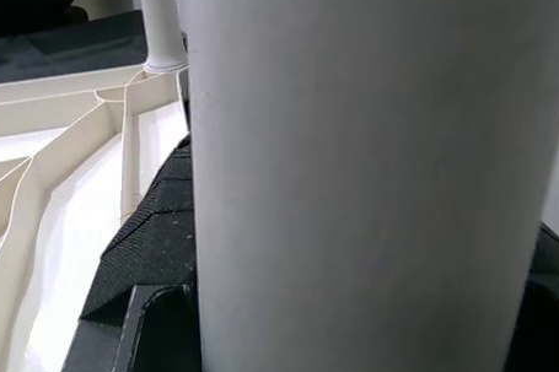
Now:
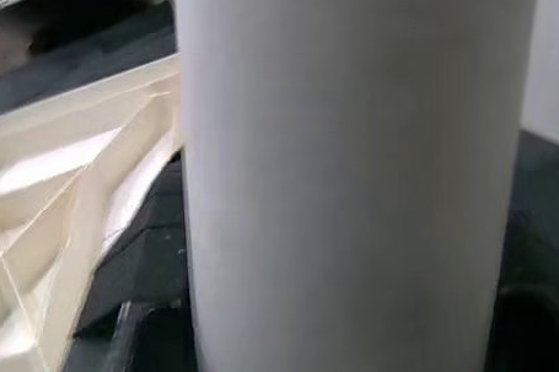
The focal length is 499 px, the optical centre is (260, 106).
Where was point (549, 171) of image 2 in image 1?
hidden
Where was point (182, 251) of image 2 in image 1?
on the gripper
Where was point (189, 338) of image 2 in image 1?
on the gripper
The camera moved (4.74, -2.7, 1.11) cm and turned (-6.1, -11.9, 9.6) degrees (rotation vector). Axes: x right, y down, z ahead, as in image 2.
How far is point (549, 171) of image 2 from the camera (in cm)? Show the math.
In image 1: hidden, so can't triangulate
Depth by eye ≈ 27.9 cm
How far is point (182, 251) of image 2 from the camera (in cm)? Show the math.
In image 1: it moves with the camera, so can't triangulate
Depth by eye ≈ 6.4 cm
